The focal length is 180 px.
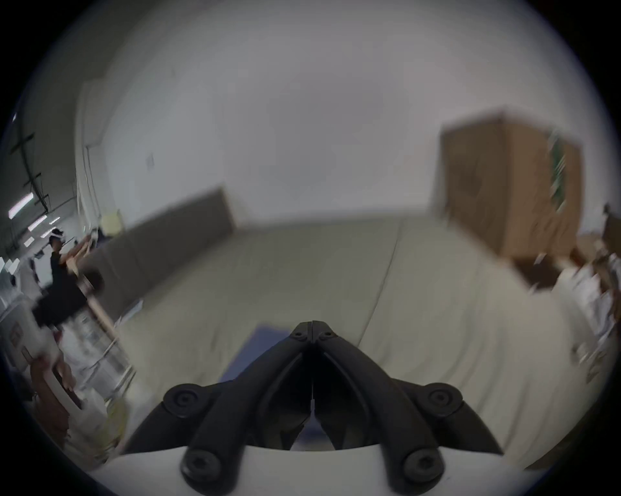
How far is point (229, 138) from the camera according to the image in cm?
109.1

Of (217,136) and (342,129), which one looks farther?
(217,136)

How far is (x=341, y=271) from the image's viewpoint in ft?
1.66

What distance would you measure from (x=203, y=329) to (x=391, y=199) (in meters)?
1.09

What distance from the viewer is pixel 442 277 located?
0.38 meters

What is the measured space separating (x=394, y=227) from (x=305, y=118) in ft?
2.61

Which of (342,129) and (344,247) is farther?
(342,129)

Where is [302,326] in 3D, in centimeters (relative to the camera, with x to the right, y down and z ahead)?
(-0.4, 4.7, 10.3)

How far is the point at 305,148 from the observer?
39.38 inches

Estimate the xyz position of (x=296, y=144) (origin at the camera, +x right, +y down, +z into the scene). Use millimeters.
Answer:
(-83, -631, 1000)

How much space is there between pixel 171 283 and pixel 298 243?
0.62 metres

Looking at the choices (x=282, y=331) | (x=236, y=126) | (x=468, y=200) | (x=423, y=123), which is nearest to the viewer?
(x=282, y=331)

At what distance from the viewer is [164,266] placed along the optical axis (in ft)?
2.64

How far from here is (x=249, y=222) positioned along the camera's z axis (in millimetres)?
1221

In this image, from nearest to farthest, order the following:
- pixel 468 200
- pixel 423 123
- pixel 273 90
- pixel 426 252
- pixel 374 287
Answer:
pixel 374 287 → pixel 426 252 → pixel 468 200 → pixel 423 123 → pixel 273 90

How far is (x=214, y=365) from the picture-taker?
311 millimetres

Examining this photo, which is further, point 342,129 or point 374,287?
point 342,129

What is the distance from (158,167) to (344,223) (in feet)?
6.76

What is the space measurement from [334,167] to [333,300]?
33.38 inches

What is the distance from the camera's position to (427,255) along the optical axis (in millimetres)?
467

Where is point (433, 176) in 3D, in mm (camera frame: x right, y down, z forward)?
(698, -409, 836)

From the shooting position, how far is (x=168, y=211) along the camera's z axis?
0.84 m

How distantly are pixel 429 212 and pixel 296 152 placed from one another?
82.0cm
